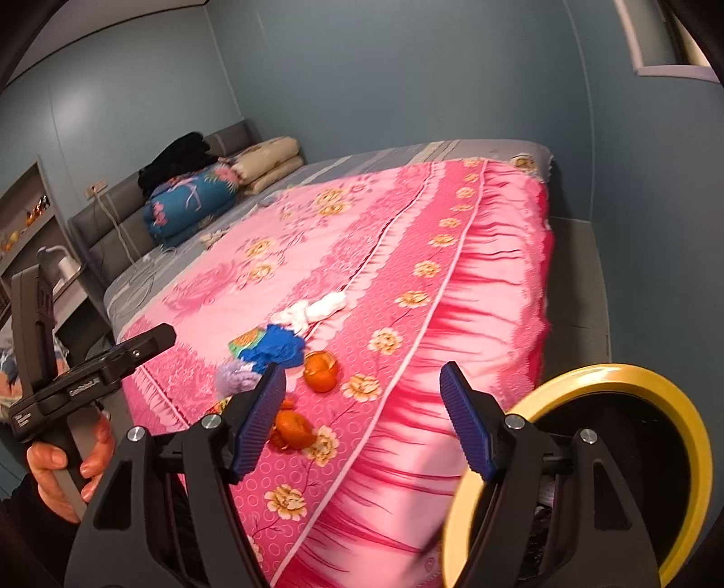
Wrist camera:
### What distance separates the spot at 345,422 from the camera? Give it in inches. Answer in a sentence.
Its depth is about 12.1 inches.

### What's the distance to the spot at 316,154 from the camera position? Give it in inches. Answer in a sentence.
The depth is 80.5 inches.

### Determine the distance from the spot at 414,367 to the spot at 329,114. Give it in inches. Tell me briefly.
Just about 79.3 inches.

### For this image, determine the depth of the spot at 273,295. Give it in inches. Answer in a sentence.
It's 23.8 inches away.

### Please tell me the depth of the spot at 398,422 as seen from the camera. Give it in inches. Tell me briefly.
Approximately 11.3 inches.

### Where along the depth axis is the spot at 329,114, counting from the camera? Give it in inches. Answer in a sentence.
I'd say 68.4 inches.

### please estimate depth for the spot at 414,367
Give it in inches. Answer in a sentence.
The spot at 414,367 sits about 13.6 inches away.

### Report the depth value at the spot at 432,82. Give it in inches. Tell me briefly.
About 48.9 inches.

